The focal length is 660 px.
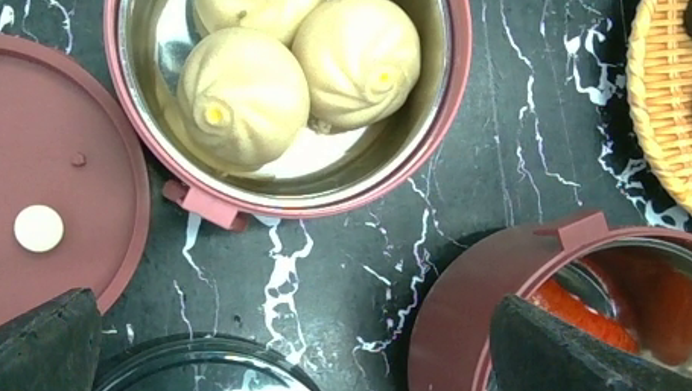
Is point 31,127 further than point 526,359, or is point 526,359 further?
point 31,127

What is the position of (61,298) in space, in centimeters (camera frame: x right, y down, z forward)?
(-5.9, 2.1, 13.1)

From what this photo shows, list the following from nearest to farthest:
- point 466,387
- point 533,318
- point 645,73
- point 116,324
point 533,318 → point 466,387 → point 116,324 → point 645,73

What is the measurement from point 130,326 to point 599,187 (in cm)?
25.6

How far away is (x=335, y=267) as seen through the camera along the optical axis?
328 millimetres

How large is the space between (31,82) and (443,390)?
0.729ft

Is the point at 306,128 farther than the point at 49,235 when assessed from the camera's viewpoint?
Yes

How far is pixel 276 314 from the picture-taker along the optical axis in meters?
0.321

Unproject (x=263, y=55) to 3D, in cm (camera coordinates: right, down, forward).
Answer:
(-3.4, -5.6, 26.6)

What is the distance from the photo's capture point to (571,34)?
35.9 cm

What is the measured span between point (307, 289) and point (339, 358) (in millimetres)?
39

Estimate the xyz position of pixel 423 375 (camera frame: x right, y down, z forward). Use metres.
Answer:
(0.033, 0.078, 0.285)

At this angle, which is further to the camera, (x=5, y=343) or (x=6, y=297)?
(x=6, y=297)

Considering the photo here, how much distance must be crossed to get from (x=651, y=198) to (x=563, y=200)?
54 mm

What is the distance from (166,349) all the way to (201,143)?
100mm

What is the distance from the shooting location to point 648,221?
373mm

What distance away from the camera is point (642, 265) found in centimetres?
30.7

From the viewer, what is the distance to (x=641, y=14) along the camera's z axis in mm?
344

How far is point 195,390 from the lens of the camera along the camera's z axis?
0.311 m

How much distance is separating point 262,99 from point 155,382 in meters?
0.145

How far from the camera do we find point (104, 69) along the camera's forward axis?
0.300 m

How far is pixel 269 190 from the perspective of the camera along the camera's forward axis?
0.278m

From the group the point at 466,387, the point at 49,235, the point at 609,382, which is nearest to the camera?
the point at 609,382
